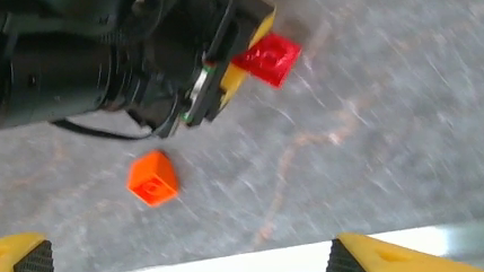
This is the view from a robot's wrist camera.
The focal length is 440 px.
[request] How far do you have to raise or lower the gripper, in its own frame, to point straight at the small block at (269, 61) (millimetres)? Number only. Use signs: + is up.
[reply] -46
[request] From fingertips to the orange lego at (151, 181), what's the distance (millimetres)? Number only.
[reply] 294
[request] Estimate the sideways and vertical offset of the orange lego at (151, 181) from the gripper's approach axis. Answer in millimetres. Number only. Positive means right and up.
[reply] (-31, -168)
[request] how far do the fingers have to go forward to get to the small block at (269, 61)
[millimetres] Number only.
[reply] 215
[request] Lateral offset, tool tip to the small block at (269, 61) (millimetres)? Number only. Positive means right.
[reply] 56
